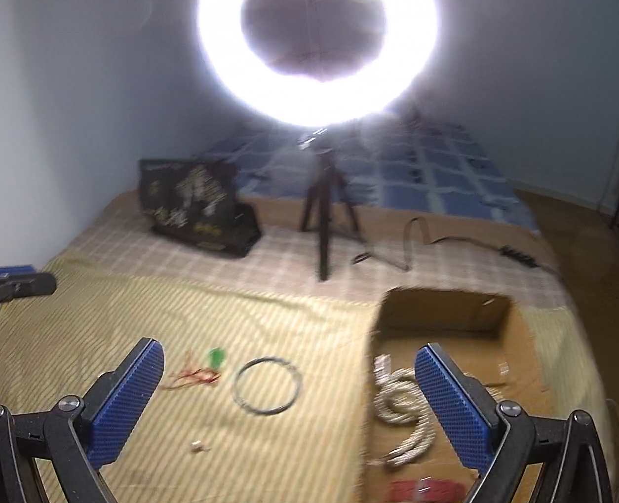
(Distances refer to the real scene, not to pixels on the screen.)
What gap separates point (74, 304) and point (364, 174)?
71.1 centimetres

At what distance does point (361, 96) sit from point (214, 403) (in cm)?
37.7

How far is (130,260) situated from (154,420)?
309 mm

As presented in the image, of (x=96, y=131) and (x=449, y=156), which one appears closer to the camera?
(x=96, y=131)

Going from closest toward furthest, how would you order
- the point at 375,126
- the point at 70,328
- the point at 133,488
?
the point at 133,488 → the point at 70,328 → the point at 375,126

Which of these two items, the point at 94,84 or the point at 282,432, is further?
the point at 94,84

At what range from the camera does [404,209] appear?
61.5cm

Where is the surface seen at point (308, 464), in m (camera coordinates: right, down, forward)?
(0.003, 0.191, 0.224)

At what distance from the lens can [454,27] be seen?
42.27 inches

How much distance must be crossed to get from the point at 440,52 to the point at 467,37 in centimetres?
18.3

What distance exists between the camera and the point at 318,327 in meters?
0.356

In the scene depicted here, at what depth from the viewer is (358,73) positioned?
1.007 feet

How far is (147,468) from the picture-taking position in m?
0.206

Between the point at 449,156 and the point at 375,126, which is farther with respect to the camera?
the point at 375,126

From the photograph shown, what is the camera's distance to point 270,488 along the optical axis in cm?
20.5

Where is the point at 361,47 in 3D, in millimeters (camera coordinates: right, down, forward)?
(63, -232, 287)

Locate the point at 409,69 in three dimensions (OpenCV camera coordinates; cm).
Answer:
(11.8, -20.6, 28.9)

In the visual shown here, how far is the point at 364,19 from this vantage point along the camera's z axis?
0.865 ft

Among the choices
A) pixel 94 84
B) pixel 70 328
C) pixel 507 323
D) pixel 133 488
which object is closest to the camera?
pixel 133 488

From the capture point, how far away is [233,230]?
44.4cm

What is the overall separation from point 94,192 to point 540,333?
894 mm

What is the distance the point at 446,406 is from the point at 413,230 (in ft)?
1.534

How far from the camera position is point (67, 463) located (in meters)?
0.036
